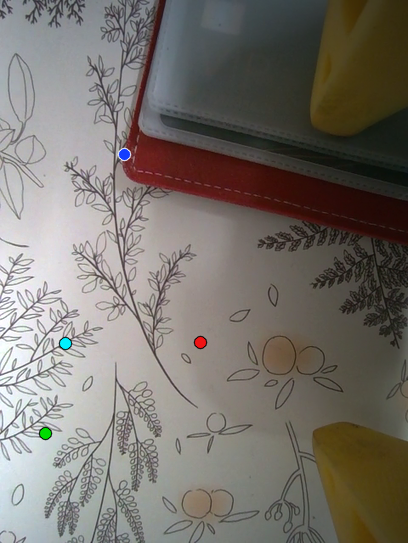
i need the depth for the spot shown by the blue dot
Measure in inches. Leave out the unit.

4.0

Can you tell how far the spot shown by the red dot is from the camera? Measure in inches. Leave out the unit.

4.2

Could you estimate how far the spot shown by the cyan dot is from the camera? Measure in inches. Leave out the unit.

4.3

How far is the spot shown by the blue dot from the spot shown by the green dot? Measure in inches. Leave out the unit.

3.8

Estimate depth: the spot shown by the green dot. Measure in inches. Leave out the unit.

4.4

